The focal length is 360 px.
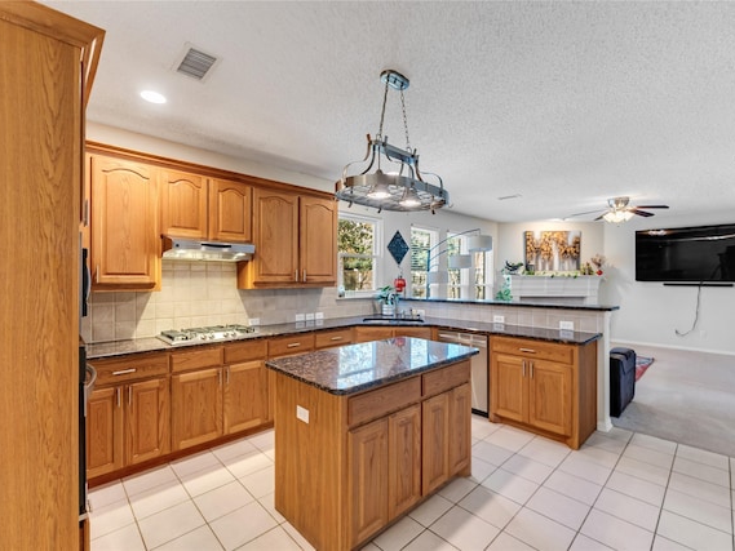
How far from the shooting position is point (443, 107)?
8.32ft

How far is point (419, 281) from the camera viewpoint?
6.07 m

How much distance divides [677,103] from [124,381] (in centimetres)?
425

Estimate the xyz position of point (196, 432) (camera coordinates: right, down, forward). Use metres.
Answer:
(-1.35, 1.25, 2.87)

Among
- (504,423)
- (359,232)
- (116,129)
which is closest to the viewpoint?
(116,129)

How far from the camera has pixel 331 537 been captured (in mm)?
1807

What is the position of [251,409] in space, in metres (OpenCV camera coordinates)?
(-1.01, 1.17, 3.15)

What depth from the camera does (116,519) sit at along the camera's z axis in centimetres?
214

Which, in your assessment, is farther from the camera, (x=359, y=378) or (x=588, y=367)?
(x=588, y=367)

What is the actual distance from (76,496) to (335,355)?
1427 mm

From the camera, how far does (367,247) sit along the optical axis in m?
5.16

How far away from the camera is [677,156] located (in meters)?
3.49

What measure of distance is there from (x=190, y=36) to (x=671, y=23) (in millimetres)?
2288

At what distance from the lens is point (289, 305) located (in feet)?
13.5

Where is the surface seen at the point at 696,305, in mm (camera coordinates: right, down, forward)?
(6110, 555, 6695)

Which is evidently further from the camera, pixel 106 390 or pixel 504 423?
pixel 504 423

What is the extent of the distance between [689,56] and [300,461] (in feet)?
9.87

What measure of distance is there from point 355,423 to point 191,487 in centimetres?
151

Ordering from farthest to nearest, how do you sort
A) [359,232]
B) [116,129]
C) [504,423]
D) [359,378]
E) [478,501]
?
[359,232]
[504,423]
[116,129]
[478,501]
[359,378]

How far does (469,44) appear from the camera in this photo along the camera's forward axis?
1.85 m

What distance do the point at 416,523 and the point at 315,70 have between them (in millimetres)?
2690

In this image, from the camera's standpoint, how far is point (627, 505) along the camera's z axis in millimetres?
2248

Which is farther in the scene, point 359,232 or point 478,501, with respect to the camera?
point 359,232
